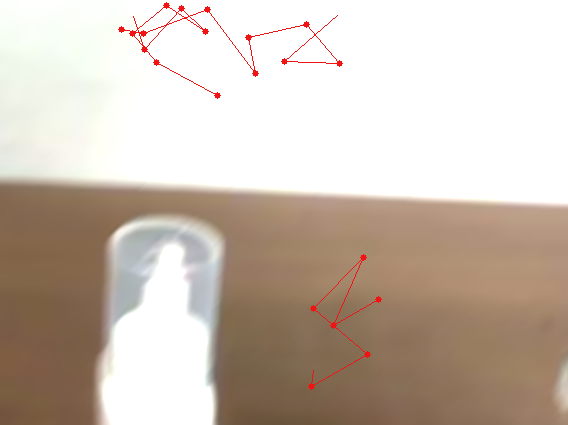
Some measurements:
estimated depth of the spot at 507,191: 26.9 inches
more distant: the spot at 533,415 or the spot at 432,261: the spot at 432,261
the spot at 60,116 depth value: 23.3 inches
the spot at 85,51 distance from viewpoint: 22.8 inches
